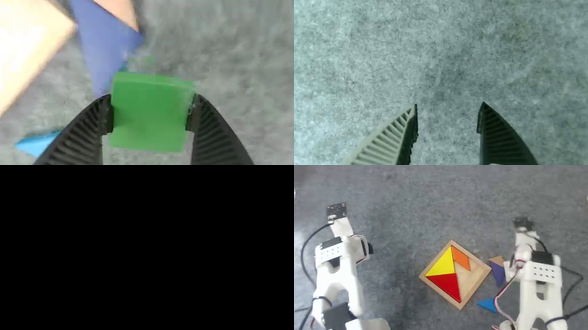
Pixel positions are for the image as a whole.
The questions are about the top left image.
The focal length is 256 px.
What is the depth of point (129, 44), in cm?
15.9
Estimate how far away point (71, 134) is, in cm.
9.7
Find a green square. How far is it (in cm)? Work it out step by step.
Location: (149, 111)
Edges: (113, 108), (187, 116)
Size in pixels = √((187 - 113)² + (116 - 108)²) = 74 px
Actual size ≈ 3.6 cm
Distance = focal length × actual size / size in pixels = 256 × 3.6 / 74 = 12.5 cm
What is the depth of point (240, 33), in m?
0.16
